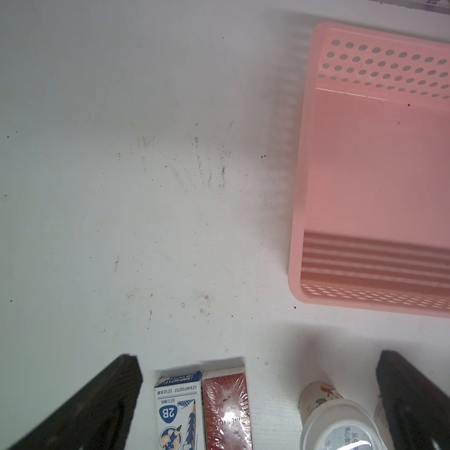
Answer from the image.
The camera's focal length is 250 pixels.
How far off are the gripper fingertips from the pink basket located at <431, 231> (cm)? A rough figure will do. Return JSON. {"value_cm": 31}
